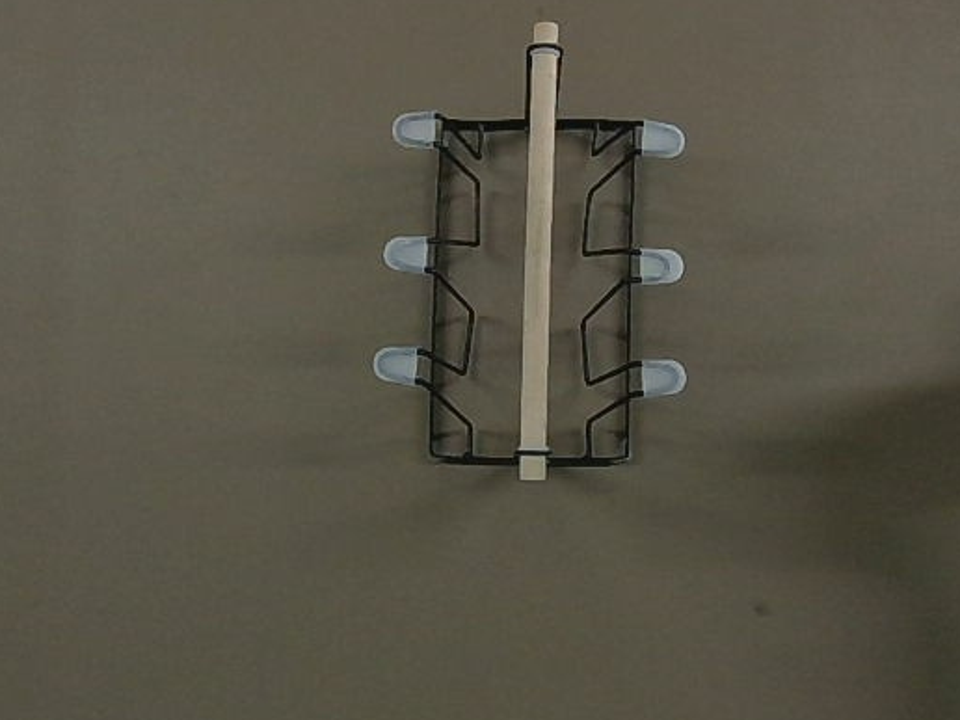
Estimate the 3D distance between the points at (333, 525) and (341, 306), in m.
0.145
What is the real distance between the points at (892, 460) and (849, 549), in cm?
6.5
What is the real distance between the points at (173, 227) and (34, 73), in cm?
14.6
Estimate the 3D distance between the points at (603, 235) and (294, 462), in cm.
25.5
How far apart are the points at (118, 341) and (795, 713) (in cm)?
50.8
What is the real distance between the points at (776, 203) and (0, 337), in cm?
53.0
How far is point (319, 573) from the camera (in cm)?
83.8
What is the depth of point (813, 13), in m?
0.879
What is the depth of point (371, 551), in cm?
84.0
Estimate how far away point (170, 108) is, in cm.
87.8
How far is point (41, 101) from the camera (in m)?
0.877
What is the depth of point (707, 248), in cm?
86.4
